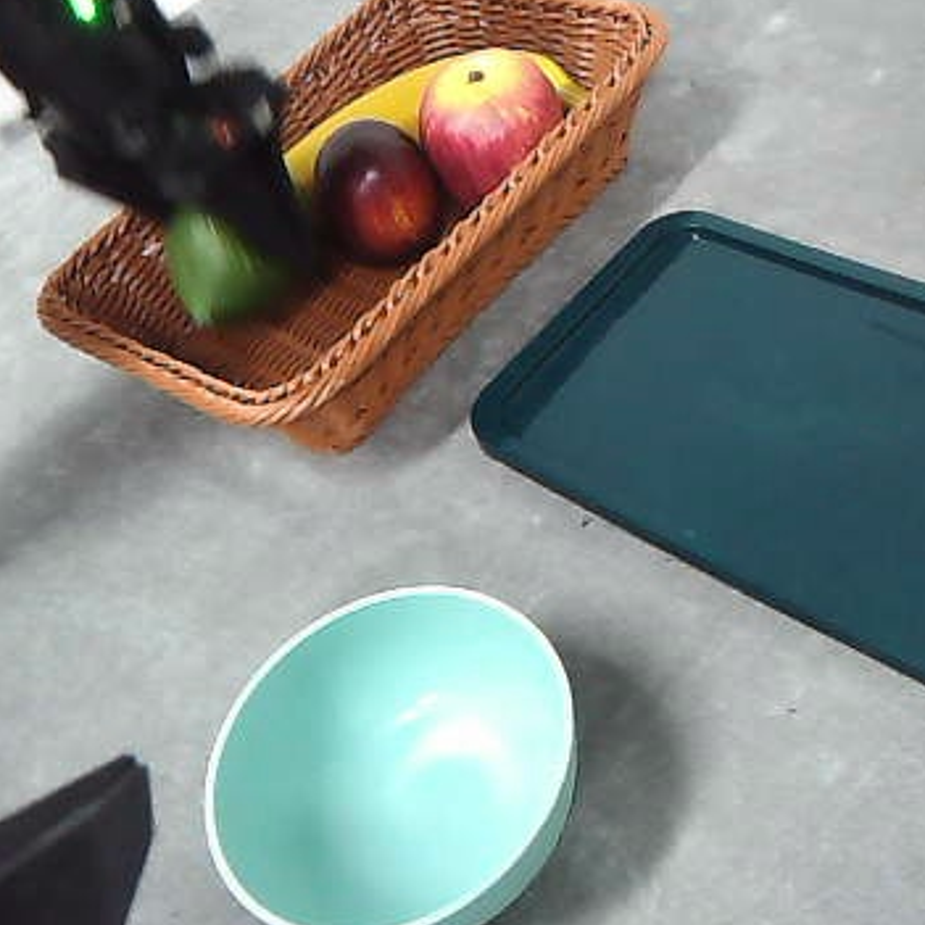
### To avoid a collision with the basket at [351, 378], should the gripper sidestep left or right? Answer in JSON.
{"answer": "right"}

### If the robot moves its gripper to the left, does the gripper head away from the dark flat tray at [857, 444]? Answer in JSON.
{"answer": true}

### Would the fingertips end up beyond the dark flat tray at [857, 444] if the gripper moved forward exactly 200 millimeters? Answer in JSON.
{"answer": false}

